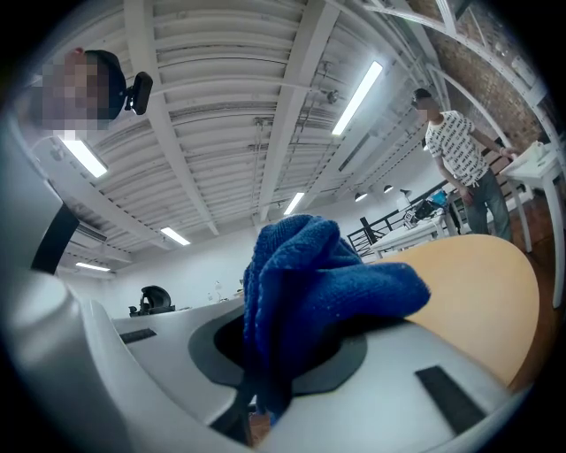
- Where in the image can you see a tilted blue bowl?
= Not in view
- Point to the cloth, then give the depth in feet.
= <309, 293>, 0.2 feet
